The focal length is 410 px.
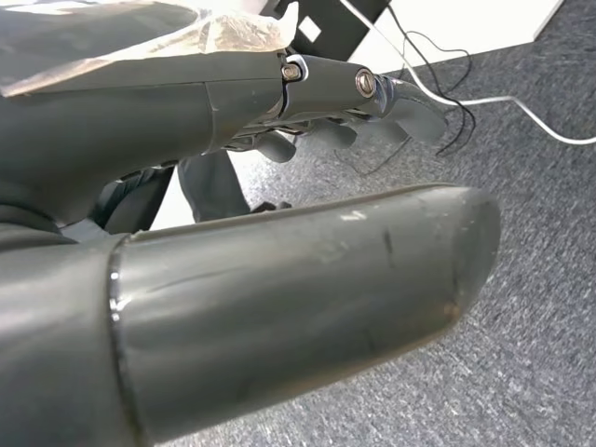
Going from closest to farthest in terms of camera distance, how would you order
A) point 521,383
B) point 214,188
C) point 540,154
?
point 521,383 → point 540,154 → point 214,188

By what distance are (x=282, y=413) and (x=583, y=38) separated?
990mm

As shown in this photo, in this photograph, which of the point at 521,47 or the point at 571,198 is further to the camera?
the point at 521,47

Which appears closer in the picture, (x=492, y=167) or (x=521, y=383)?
(x=521, y=383)

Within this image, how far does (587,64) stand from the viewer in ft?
2.424

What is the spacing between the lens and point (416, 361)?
67.2cm

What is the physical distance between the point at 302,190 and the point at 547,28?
0.744 metres

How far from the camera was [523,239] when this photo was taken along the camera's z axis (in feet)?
2.113

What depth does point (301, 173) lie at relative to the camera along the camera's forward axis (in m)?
1.287

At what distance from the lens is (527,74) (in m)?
0.828

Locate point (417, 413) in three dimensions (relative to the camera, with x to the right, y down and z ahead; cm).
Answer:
(19.2, 30.5, 62.6)

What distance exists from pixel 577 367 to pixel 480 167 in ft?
1.374

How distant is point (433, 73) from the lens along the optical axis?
1.065m

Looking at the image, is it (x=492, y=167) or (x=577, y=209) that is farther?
(x=492, y=167)

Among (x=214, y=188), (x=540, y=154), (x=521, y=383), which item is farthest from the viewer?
(x=214, y=188)

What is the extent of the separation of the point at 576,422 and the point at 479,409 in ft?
0.417

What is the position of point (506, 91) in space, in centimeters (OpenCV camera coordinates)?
(45.7, -28.9, 84.7)

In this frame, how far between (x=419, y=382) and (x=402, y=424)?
0.071 metres

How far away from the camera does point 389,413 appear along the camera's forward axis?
66.1cm

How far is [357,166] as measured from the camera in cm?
109.6

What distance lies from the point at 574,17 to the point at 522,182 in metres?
0.443

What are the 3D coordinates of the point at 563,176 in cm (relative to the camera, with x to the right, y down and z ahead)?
(45.4, -8.1, 65.0)

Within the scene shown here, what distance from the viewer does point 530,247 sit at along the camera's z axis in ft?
2.065
